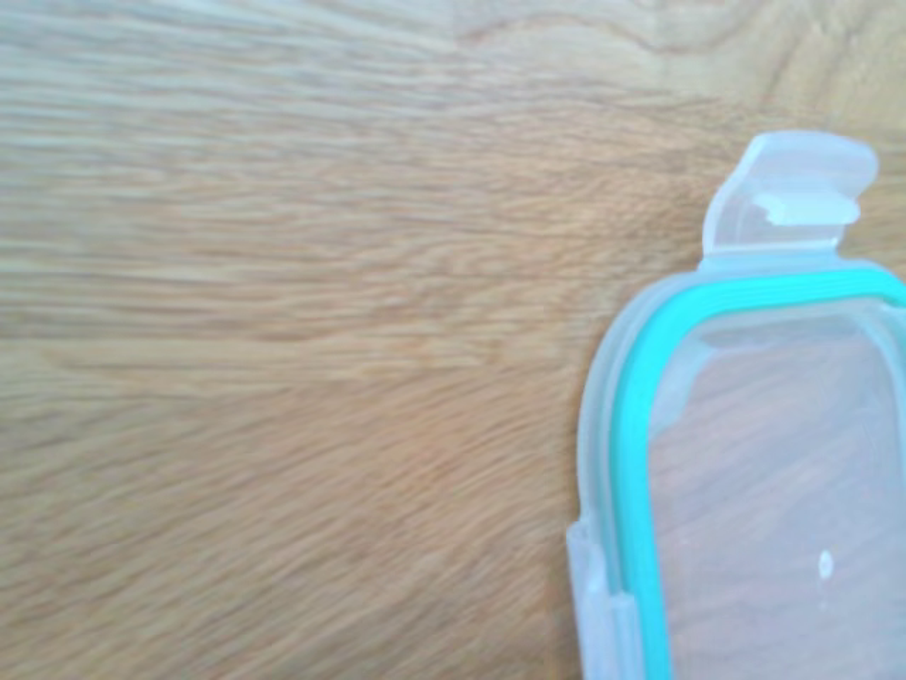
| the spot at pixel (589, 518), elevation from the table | 0.0 in |
